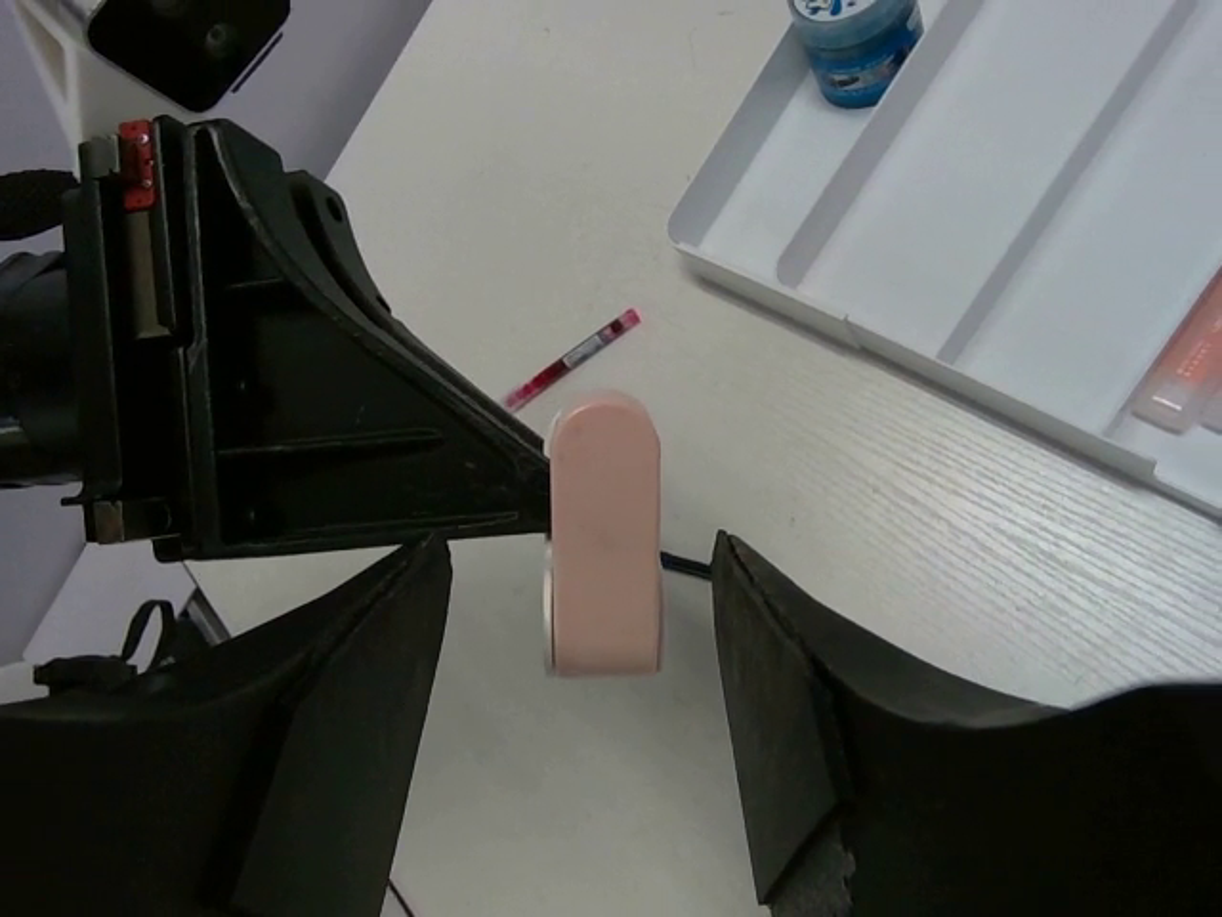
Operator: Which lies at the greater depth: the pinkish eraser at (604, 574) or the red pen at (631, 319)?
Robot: the red pen
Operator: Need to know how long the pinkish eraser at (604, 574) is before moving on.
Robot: 2.3 inches
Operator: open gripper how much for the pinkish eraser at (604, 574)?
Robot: 0.8 inches
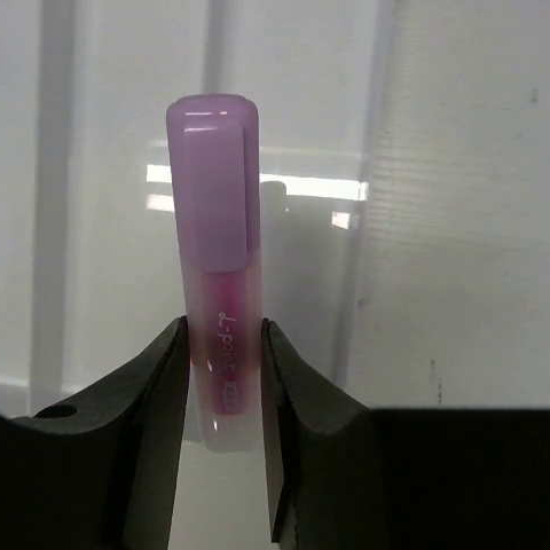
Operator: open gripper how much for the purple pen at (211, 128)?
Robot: 0.9 inches
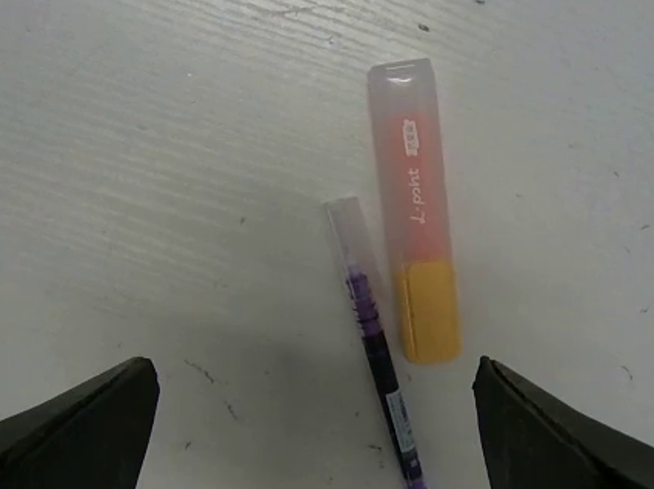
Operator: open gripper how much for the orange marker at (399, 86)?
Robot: 1.0 inches
